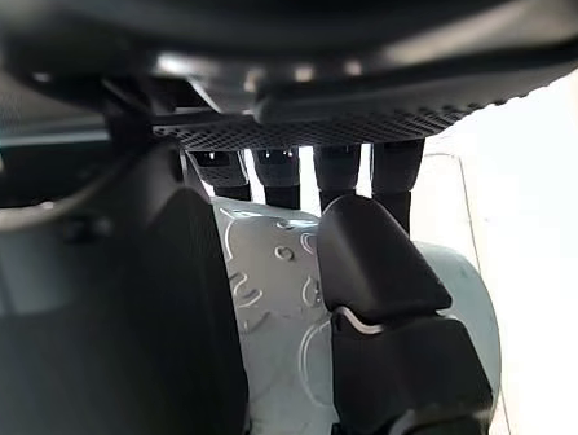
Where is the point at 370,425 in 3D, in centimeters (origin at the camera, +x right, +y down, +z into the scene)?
(1.3, 3.4, 6.0)

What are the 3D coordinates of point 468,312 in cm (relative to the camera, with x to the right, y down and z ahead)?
(4.2, 2.2, 8.6)

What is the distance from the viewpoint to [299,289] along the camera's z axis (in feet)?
0.293

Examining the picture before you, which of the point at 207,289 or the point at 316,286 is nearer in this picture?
the point at 207,289

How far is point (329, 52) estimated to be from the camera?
1.88 inches

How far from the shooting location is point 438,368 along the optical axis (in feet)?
0.190

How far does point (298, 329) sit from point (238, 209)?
42 millimetres

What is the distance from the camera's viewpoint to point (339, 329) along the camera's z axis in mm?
74

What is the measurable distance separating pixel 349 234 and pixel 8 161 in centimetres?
5.4

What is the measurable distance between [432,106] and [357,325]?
1.53 inches

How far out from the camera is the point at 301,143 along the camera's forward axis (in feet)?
0.292

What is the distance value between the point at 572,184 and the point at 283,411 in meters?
0.398

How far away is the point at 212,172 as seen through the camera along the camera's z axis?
129mm

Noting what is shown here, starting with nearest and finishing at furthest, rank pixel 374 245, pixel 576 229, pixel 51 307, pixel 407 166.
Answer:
pixel 51 307
pixel 374 245
pixel 407 166
pixel 576 229

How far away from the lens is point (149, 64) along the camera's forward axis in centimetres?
5.0

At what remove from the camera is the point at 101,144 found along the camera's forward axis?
0.050m

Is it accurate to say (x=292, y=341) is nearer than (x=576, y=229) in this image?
Yes
